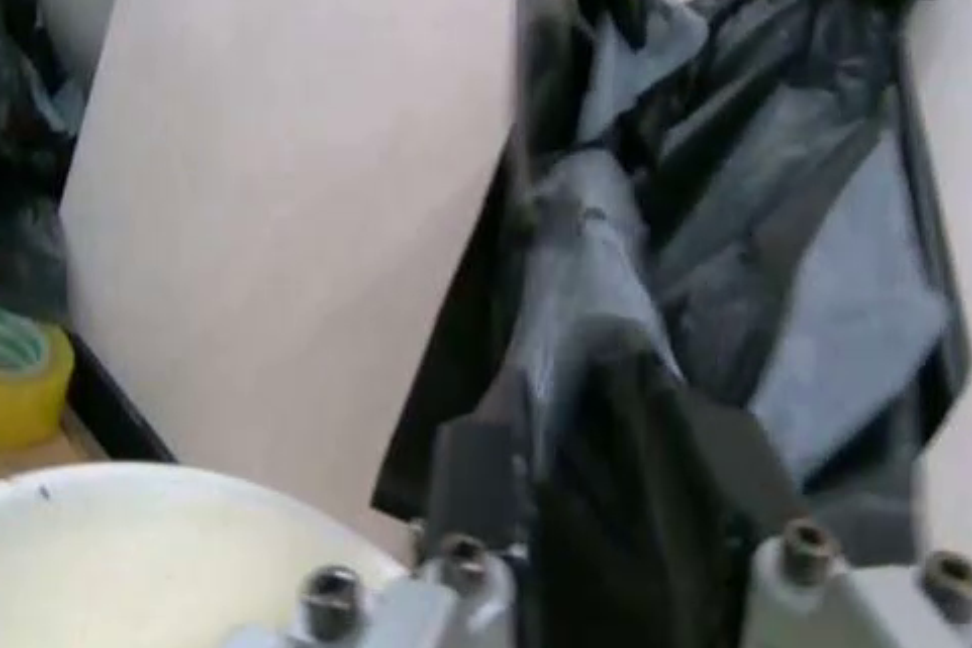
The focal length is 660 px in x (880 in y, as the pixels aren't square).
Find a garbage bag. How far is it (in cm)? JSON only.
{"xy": [760, 317], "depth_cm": 23.6}
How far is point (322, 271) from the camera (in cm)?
55.8
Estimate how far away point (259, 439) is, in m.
0.596
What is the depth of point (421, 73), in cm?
51.0
